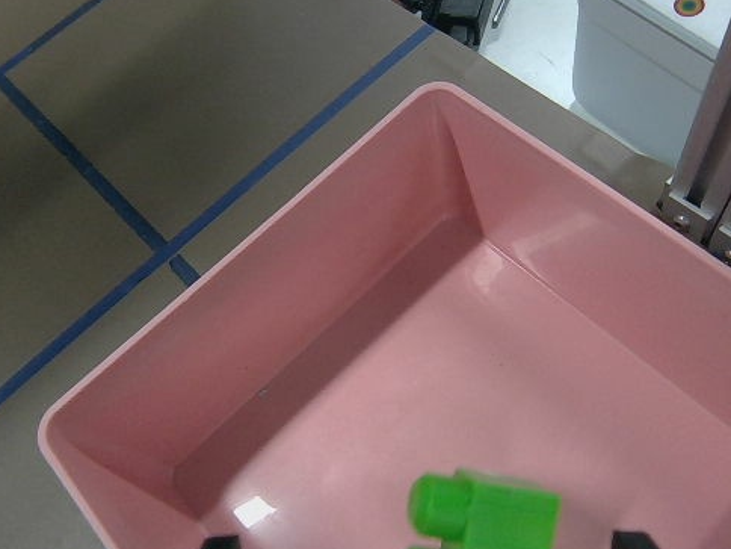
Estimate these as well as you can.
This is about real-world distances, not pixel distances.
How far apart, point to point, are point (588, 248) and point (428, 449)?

128 millimeters

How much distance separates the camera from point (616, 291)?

Depth: 335 millimeters.

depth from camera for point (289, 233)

It's about 337 millimeters away.

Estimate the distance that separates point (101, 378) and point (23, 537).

Close to 144 millimeters.

